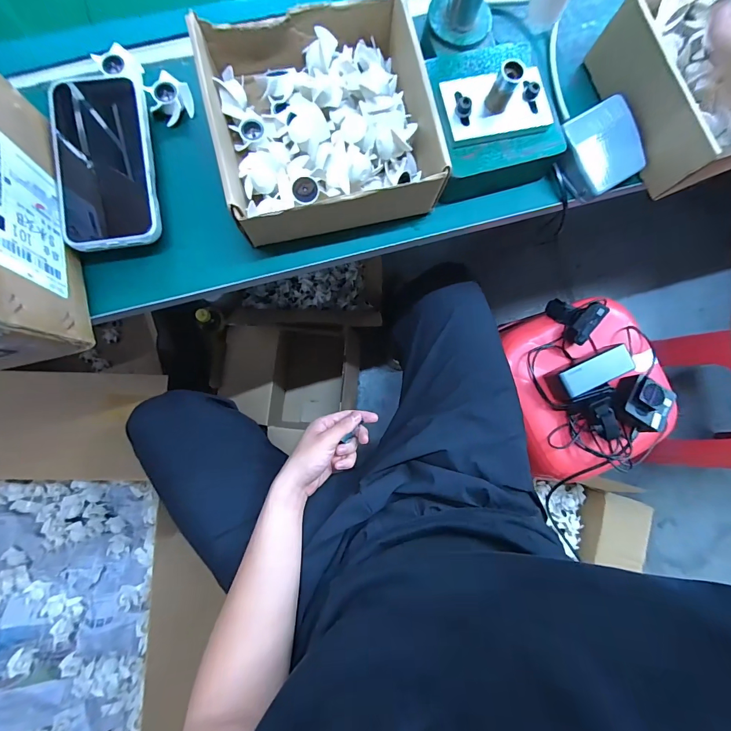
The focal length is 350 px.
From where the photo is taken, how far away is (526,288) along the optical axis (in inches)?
44.85

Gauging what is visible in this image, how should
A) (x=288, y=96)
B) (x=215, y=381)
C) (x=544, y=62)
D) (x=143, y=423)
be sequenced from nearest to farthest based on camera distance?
(x=288, y=96)
(x=544, y=62)
(x=143, y=423)
(x=215, y=381)

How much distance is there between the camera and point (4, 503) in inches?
26.98

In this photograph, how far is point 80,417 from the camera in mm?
758

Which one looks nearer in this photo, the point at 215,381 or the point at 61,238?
the point at 61,238

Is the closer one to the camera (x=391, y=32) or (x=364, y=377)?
(x=391, y=32)

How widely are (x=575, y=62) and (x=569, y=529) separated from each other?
1050 millimetres

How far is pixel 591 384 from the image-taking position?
0.586m

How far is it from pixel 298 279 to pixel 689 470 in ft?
3.991

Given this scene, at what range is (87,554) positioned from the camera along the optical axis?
691mm

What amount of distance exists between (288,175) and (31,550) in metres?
0.869

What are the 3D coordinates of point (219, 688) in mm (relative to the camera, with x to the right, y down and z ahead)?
(-143, 318, 349)

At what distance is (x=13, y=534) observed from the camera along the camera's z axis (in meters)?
0.690

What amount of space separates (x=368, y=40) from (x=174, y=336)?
2.389ft

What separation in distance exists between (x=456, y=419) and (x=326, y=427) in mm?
180

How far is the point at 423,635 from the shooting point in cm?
29.3

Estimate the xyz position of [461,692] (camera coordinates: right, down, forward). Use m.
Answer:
(0.062, 0.212, 0.229)

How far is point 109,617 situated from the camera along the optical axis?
2.214 feet

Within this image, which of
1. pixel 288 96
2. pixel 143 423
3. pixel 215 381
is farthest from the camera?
pixel 215 381

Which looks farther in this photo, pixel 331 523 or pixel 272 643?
pixel 331 523

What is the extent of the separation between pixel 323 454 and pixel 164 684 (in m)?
0.583

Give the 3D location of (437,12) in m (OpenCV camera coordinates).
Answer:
(0.072, -0.350, 0.352)

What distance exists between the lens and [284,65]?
36.5 centimetres
